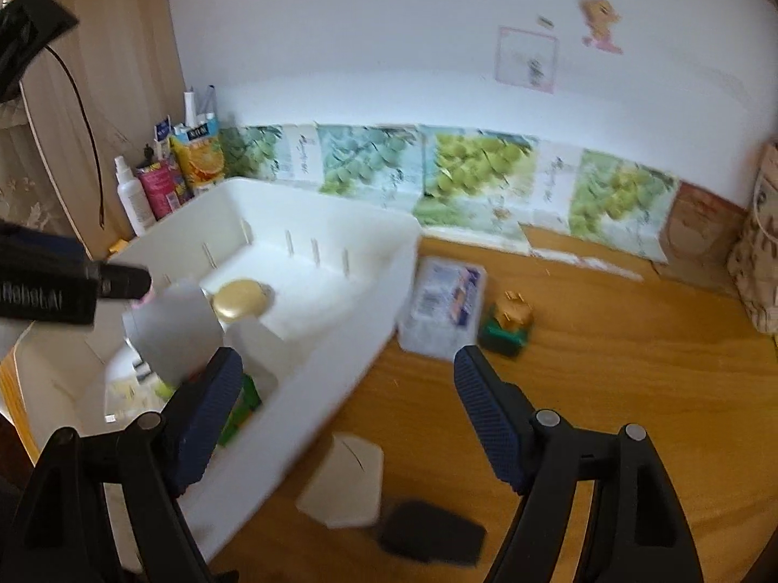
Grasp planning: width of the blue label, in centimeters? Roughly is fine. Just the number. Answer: 5
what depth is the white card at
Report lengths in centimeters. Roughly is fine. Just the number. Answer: 17
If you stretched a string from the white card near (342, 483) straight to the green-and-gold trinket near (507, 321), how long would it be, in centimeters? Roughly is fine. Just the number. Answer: 16
